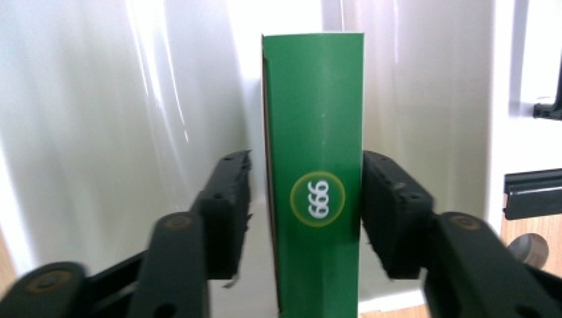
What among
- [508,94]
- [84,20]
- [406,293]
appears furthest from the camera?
[406,293]

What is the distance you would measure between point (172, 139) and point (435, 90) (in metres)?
0.20

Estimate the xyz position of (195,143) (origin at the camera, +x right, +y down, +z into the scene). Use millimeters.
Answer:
(-63, -11, 215)

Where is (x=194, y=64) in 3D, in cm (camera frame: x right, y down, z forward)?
(-6.1, -6.7, 20.3)

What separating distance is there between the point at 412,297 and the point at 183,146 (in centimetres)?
24.2

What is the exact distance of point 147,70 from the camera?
199 mm

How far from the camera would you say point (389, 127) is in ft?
0.73

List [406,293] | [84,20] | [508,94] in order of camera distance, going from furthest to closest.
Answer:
1. [406,293]
2. [508,94]
3. [84,20]

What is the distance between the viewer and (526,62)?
0.681 feet

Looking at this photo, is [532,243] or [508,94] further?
[532,243]

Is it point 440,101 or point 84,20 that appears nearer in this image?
point 84,20

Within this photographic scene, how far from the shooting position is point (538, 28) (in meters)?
0.20

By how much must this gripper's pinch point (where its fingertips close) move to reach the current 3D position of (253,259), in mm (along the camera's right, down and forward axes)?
(-31, 78, 130)

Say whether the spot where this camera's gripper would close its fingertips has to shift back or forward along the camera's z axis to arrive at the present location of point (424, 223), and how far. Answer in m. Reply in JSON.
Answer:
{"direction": "back", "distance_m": 0.038}

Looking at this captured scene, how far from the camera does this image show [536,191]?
0.724 feet

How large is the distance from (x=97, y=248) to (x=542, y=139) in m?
0.36

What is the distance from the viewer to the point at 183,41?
0.20 metres

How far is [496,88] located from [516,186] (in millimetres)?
78

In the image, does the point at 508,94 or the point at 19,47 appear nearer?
the point at 19,47

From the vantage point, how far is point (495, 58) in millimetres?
205

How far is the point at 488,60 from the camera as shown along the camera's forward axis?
205mm

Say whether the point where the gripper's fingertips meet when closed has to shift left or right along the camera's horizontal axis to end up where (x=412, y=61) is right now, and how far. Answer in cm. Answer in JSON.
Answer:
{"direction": "right", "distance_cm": 8.9}

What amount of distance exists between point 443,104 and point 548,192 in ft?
0.36

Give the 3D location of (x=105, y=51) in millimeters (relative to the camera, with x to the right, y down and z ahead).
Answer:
(-118, -73, 193)

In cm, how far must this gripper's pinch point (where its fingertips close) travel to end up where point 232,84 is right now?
12.2

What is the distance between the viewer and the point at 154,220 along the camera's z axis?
22.4cm

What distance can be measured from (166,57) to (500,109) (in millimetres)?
245
